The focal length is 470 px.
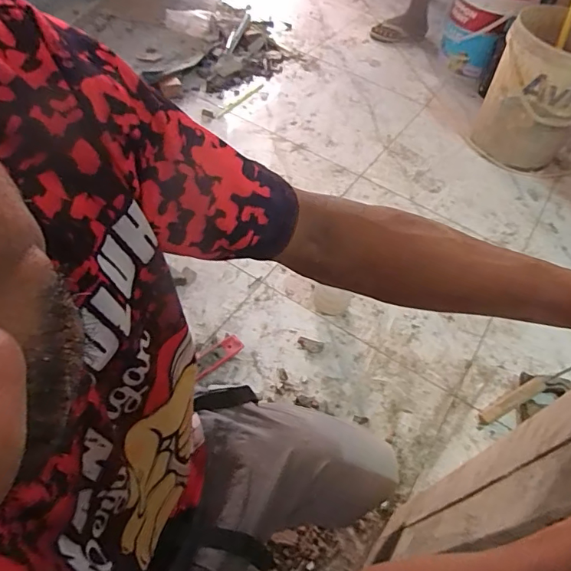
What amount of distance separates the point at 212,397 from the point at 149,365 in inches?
10.78

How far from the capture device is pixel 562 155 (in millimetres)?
1537

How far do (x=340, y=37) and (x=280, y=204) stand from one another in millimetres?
1736

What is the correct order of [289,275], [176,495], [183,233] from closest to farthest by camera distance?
1. [183,233]
2. [176,495]
3. [289,275]

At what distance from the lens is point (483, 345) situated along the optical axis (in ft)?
3.463

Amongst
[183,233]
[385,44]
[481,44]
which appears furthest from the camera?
[385,44]

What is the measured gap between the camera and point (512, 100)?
132.1cm

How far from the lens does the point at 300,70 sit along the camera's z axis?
1673 mm

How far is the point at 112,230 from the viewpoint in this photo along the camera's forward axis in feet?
0.936

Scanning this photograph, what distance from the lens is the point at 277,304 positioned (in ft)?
3.535

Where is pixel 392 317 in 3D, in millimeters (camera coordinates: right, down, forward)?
(247, 76, 1085)

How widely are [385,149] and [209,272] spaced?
2.380 ft

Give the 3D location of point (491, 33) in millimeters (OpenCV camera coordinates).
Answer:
(691, -842, 1584)

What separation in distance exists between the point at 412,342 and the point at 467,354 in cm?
12.4

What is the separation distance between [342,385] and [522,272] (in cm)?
65.9

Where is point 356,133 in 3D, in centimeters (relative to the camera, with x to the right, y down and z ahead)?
(21.9, -46.9, 147.4)

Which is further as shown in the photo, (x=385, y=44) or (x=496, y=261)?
(x=385, y=44)

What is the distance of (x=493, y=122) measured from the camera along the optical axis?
1.399 m

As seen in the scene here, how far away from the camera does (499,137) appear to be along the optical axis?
1408mm

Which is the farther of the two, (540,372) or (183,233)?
(540,372)

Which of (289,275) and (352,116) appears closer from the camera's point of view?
(289,275)

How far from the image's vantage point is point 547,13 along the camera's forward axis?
133.5 centimetres

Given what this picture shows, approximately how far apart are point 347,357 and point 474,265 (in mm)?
672
